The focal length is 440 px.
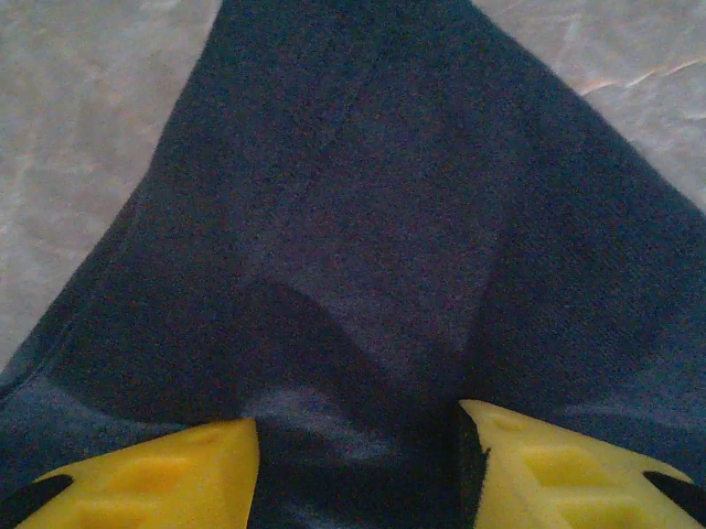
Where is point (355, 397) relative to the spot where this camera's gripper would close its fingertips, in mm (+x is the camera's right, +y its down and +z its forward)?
(1, -6, 2)

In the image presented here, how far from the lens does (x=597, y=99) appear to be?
0.275 ft

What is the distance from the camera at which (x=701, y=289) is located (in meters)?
0.087

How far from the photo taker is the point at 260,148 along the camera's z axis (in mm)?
86

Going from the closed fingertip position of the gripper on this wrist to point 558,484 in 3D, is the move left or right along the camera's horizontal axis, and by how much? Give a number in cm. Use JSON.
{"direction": "right", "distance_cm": 3.2}

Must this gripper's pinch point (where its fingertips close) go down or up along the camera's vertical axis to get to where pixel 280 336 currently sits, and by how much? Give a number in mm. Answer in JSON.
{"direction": "up", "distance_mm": 20}

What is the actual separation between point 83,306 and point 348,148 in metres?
0.065

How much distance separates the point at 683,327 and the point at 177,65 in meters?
0.115

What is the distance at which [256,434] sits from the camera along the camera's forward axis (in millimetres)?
96

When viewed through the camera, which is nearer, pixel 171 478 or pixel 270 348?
pixel 171 478

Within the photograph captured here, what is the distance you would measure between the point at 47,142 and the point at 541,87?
0.325 feet

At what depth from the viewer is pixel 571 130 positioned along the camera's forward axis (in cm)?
8.5

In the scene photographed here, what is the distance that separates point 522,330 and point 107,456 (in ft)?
0.266

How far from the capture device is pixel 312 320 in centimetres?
9.2

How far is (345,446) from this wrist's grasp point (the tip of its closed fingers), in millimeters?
8

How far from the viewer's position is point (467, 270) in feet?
0.296

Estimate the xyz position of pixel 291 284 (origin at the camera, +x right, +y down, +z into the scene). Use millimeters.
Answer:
(-12, 4, 91)

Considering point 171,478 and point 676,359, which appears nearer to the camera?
point 171,478

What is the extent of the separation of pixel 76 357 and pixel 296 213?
0.185ft

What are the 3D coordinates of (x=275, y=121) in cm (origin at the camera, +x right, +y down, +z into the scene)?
(-1.4, -2.8, 8.6)

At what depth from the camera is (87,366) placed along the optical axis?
9.2 centimetres

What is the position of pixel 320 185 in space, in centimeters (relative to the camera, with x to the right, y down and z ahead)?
(-0.6, -1.6, 8.8)

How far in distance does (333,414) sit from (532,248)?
56 mm

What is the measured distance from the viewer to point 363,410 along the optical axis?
0.096m

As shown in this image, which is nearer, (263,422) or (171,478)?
(171,478)
